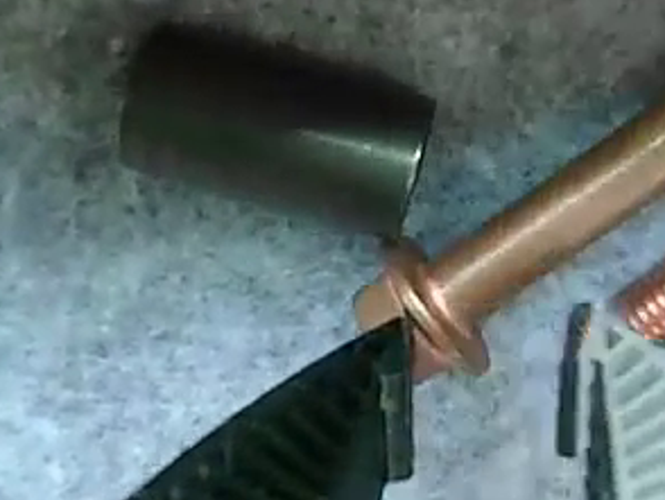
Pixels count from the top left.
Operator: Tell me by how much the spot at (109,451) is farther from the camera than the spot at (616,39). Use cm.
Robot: 2.9 cm
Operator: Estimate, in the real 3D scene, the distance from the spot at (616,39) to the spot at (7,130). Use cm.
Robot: 7.6 cm
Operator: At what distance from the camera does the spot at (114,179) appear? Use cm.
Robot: 13.3 cm
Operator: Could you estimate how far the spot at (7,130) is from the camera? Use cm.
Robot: 13.3 cm
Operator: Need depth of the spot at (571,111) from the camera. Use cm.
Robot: 12.1 cm
